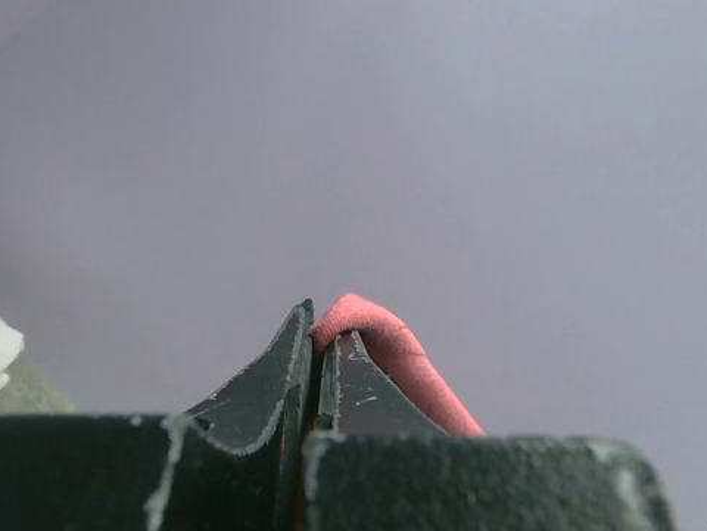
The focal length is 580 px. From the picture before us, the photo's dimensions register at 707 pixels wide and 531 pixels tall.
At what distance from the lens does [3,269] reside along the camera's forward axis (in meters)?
0.745

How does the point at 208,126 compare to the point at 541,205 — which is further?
the point at 541,205

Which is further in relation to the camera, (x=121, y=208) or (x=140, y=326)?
(x=140, y=326)

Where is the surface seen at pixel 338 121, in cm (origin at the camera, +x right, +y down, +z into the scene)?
(-1.9, -17.7, 70.6)

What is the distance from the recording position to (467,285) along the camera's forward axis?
79.1cm

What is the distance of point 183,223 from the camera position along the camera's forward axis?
0.738m

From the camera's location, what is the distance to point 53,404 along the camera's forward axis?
77.9cm

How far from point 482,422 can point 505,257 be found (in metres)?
0.262

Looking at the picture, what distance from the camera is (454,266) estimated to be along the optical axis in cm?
78.0

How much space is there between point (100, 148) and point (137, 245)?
13.0 cm

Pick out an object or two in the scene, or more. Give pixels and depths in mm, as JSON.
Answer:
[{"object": "salmon-red t-shirt", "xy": [389, 344], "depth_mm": 131}]

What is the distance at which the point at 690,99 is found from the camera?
2.353 feet

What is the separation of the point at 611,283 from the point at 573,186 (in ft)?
0.512

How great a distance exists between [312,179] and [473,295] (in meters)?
0.272

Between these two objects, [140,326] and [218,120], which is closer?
[218,120]

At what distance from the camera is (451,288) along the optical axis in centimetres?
79.1

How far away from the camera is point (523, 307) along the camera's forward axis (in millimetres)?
807

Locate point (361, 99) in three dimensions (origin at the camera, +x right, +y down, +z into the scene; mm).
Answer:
(10, -202, 698)
